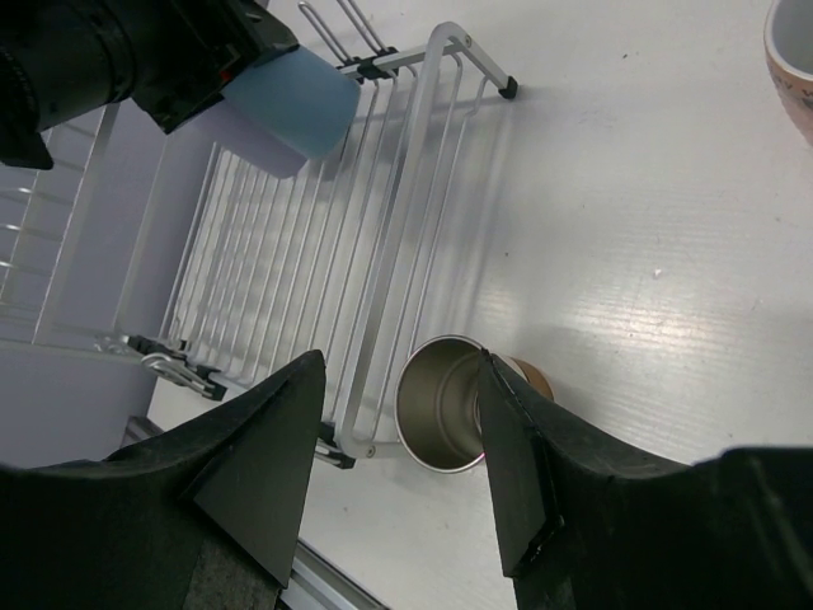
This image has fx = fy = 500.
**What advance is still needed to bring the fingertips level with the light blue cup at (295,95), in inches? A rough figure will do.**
Close to 11in.

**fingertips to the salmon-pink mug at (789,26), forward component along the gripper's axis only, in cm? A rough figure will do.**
It's 15cm.

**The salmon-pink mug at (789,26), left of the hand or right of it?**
Confirmed: right.

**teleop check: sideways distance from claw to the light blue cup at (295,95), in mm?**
About 89mm left, I think.

